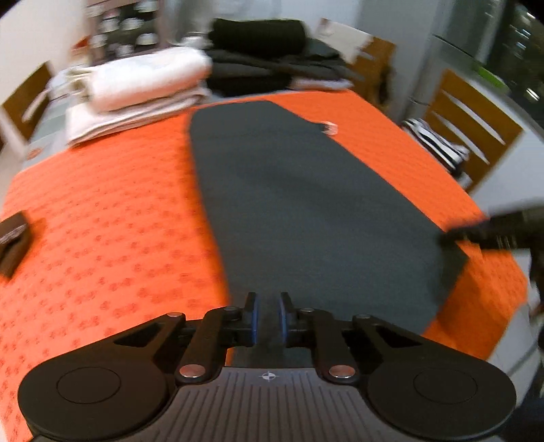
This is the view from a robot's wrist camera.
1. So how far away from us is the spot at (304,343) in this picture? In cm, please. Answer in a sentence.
Measured from the camera, the spot at (304,343) is 9.4 cm away.
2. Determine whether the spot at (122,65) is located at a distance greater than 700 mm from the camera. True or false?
false
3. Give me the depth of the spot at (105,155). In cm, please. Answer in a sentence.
The depth of the spot at (105,155) is 32.8 cm.
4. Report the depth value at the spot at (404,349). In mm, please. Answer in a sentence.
Seen from the camera, the spot at (404,349) lies at a depth of 66 mm.
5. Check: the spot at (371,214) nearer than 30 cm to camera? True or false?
true
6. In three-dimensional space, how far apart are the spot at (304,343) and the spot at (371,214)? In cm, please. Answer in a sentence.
The spot at (371,214) lies at a distance from the spot at (304,343) of about 19.2 cm.
